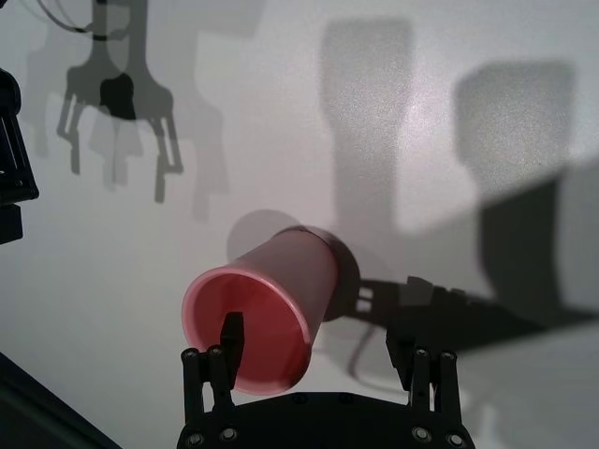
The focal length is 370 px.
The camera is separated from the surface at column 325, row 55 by 0.202 metres.
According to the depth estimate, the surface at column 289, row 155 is 0.226 metres from the camera.
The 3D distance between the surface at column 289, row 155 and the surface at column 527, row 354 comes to 0.181 metres.
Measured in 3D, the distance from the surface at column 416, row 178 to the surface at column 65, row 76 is 0.260 metres.
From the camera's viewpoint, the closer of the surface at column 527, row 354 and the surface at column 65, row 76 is the surface at column 527, row 354.
